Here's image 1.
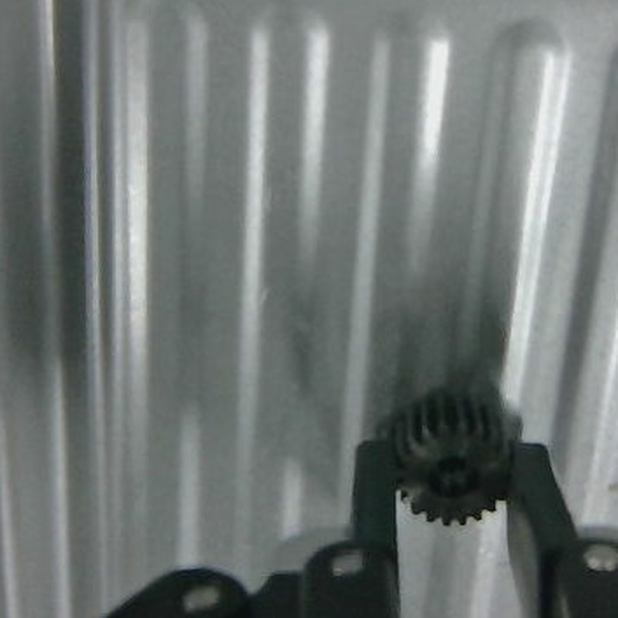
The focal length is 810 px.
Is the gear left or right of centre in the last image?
right
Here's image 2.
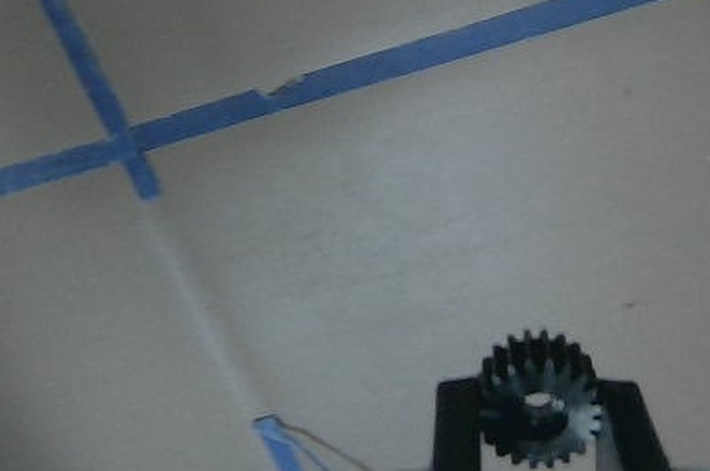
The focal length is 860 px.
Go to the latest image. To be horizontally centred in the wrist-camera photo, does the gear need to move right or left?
left
